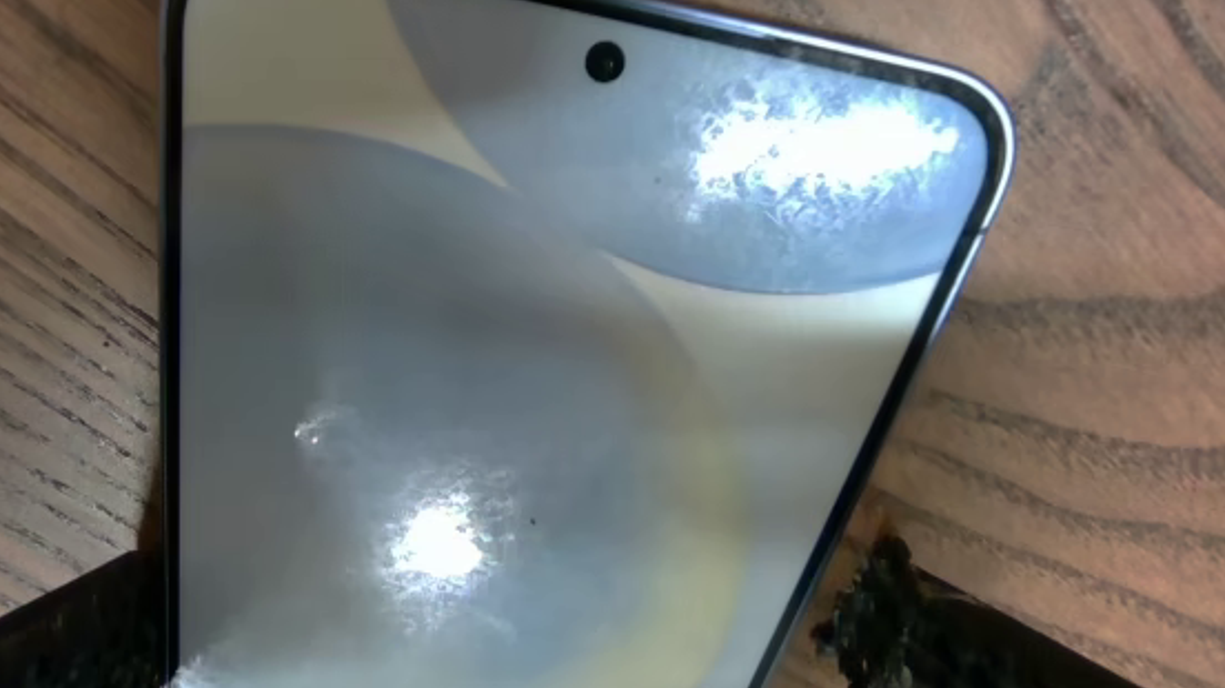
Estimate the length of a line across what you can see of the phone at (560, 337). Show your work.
Real size ≈ 8.7 cm
Endpoints: (165, 337), (933, 337)
Size in pixels = 933 - 165 = 768 px
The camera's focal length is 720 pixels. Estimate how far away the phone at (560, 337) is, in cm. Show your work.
Depth = focal length × real size / size in pixels = 720 × 8.7 / 768 = 8.2 cm
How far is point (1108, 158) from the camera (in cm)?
7.3
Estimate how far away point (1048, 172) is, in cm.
7.3
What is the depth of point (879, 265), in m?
0.077
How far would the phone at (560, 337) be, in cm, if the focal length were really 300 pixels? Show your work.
Depth = focal length × real size / size in pixels = 300 × 8.7 / 768 = 3.4 cm
